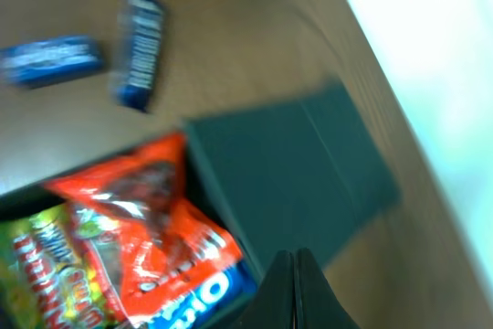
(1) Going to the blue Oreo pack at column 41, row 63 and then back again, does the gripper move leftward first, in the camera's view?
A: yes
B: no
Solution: A: yes
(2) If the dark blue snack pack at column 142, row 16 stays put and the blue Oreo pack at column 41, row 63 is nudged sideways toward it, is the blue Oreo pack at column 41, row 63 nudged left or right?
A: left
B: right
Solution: B: right
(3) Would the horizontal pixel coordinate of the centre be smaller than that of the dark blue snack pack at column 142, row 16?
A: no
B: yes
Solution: A: no
